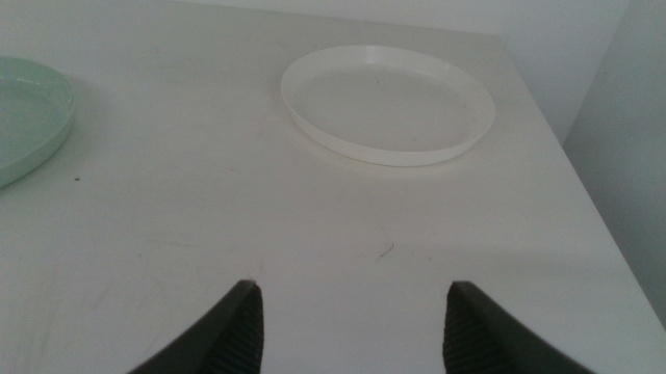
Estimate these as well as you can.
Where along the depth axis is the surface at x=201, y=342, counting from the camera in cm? 8.3 cm
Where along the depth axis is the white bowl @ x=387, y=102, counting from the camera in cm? 44.1 cm
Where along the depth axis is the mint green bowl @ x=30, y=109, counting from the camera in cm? 37.6 cm
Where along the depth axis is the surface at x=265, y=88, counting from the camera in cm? 44.4 cm
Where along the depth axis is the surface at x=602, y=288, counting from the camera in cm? 28.7 cm
